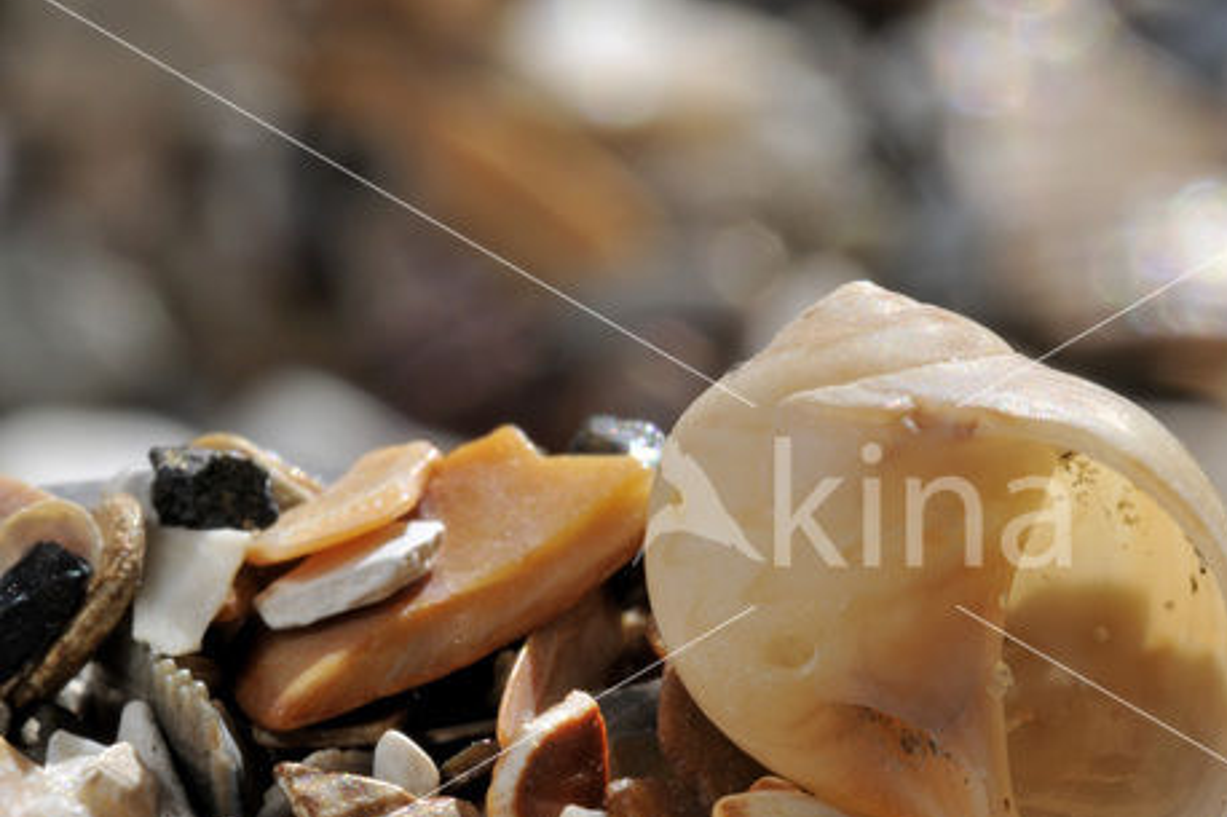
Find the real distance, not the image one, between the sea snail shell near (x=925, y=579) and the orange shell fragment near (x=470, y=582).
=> The orange shell fragment near (x=470, y=582) lies at a distance from the sea snail shell near (x=925, y=579) of about 0.015 m.
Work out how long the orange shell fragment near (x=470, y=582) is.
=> The longest side of the orange shell fragment near (x=470, y=582) is approximately 0.012 m.
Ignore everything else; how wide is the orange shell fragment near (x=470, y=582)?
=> The orange shell fragment near (x=470, y=582) is roughly 0.006 m across.
